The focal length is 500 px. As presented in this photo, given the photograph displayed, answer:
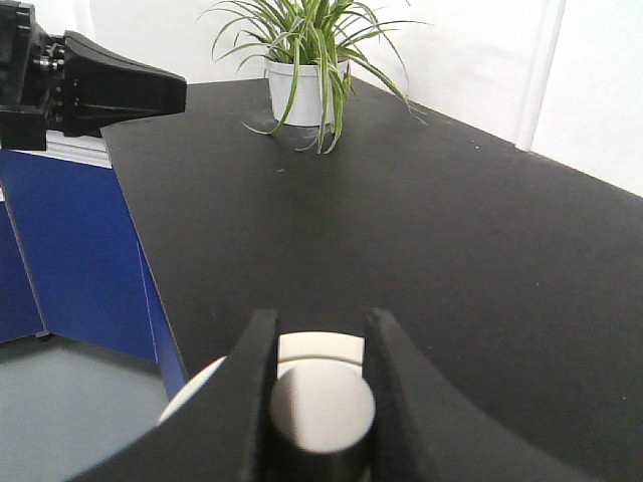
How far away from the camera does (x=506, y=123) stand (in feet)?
3.37

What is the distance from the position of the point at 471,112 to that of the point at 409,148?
213 millimetres

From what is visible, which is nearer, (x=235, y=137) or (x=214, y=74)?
(x=235, y=137)

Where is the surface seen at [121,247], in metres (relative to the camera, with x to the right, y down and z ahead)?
(-0.500, 0.058, 1.245)

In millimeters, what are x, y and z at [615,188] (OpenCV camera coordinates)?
(502, -62, 863)

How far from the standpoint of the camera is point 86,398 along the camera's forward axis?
1.37m

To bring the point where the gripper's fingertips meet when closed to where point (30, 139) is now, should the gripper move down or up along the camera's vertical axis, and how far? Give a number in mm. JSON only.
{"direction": "up", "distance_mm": 84}

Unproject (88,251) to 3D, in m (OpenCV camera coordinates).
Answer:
(-0.601, 0.070, 1.293)

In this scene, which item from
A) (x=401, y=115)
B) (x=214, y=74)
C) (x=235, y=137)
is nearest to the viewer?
(x=235, y=137)

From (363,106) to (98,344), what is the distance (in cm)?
102.2

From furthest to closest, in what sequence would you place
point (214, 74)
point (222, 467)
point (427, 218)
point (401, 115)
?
point (214, 74) → point (401, 115) → point (427, 218) → point (222, 467)

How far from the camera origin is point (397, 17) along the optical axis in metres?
1.26

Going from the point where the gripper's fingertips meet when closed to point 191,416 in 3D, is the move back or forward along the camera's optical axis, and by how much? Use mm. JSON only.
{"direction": "back", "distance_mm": 45}

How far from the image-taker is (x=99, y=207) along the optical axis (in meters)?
1.20

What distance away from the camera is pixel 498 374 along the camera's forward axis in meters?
0.47

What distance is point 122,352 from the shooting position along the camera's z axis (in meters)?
1.52

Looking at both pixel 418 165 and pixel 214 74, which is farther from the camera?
pixel 214 74

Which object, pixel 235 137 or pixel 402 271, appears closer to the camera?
pixel 402 271

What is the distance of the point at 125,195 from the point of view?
765mm

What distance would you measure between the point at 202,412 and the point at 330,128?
101.2cm

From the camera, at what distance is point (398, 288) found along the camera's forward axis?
0.59 m

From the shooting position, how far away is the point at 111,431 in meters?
1.28

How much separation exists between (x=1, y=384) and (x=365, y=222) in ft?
4.18

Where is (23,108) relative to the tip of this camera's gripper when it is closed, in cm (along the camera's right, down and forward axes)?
(-17.4, -9.7, 17.2)

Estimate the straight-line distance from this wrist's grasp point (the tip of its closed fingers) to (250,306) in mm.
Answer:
436

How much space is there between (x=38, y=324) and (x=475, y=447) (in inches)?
67.62

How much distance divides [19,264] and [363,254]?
1.18m
